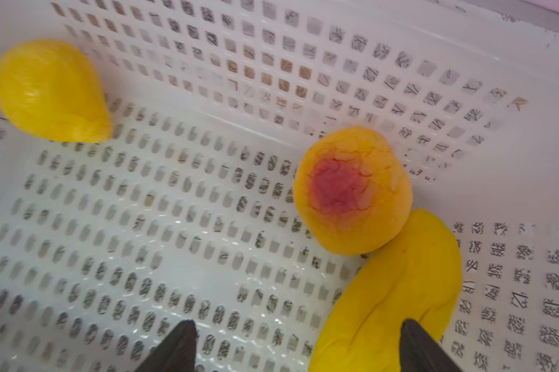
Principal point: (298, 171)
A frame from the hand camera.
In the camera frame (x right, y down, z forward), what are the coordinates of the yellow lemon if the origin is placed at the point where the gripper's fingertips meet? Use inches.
(-5.2, -3.5, 2.5)

